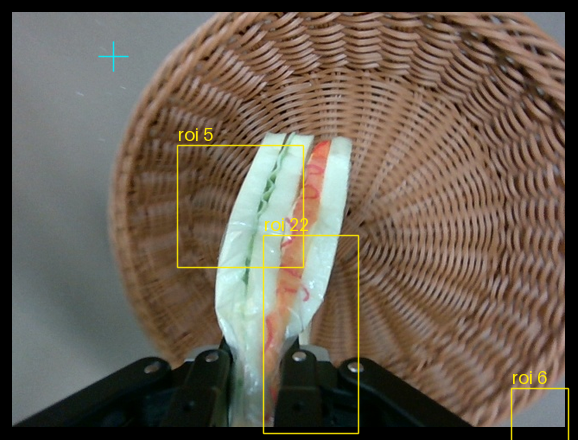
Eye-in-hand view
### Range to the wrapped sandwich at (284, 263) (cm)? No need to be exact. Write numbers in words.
Thirteen centimetres

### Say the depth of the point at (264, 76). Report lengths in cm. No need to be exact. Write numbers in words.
Twenty-one centimetres

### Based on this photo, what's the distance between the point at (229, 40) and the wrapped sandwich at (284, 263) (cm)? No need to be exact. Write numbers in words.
Thirteen centimetres

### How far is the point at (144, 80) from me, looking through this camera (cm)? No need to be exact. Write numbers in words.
Twenty-four centimetres

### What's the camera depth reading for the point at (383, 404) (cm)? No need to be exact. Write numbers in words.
Nine centimetres

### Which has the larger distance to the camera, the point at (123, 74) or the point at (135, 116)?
The point at (123, 74)

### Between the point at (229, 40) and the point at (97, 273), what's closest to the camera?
The point at (229, 40)

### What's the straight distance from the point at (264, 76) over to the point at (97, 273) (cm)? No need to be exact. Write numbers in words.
Twenty-two centimetres

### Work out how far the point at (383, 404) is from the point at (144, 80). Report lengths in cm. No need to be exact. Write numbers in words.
Twenty-five centimetres

